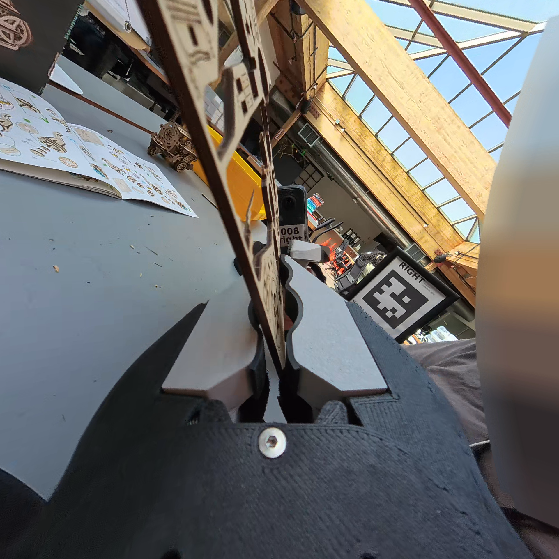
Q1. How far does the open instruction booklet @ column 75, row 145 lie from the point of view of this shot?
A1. Its depth is about 0.265 meters.

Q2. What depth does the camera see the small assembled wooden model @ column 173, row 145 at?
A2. I'd say 0.469 meters.

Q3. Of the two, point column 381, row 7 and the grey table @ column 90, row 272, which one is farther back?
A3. Looks like point column 381, row 7.

